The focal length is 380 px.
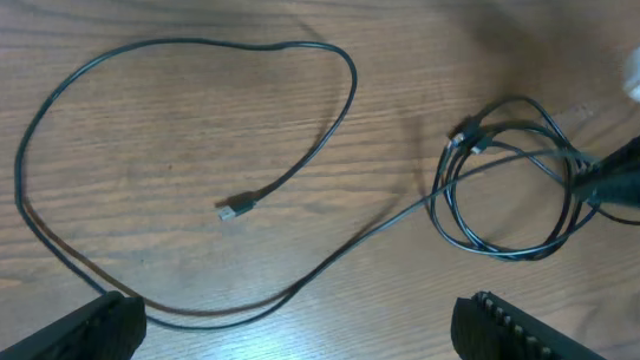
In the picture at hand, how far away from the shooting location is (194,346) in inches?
12.82

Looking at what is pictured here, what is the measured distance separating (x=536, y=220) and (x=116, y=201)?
17.37 inches

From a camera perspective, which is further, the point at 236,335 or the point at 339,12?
the point at 339,12

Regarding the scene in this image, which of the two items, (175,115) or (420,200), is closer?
(175,115)

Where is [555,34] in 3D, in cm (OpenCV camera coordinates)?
(29.3, -18.1, 48.9)

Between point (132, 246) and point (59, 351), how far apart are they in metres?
0.28

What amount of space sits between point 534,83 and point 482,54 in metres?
0.08

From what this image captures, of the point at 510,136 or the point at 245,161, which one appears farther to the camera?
the point at 510,136

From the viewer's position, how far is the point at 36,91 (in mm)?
309

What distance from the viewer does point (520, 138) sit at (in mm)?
454

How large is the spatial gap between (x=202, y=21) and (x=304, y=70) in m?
0.11

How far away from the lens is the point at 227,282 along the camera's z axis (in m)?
0.34

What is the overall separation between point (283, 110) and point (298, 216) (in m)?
0.10

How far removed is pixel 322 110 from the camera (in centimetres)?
38.5

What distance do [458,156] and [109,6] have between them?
37.6 cm

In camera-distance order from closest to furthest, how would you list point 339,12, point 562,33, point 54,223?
1. point 54,223
2. point 339,12
3. point 562,33

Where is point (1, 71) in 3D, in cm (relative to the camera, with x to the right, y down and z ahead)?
(-26.5, -9.1, 30.3)

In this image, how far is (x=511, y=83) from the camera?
460 mm

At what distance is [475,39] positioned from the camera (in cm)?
45.1

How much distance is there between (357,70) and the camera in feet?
1.32

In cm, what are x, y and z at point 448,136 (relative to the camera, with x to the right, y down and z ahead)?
(13.9, -4.8, 42.5)

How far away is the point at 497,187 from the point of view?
437 millimetres

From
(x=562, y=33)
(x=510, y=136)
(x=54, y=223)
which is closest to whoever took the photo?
(x=54, y=223)
